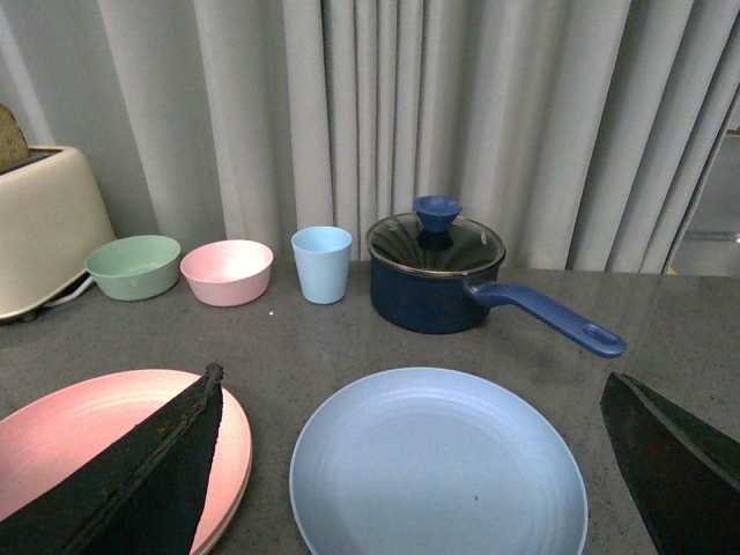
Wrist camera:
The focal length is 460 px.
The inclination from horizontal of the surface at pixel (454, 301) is 81°.
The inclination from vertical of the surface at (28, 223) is 2°.
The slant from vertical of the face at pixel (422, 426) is 88°.
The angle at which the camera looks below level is 29°.
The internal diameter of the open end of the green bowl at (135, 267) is 110 mm.
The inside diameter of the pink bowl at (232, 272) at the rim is 112 mm.
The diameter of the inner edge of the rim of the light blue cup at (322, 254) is 77 mm.
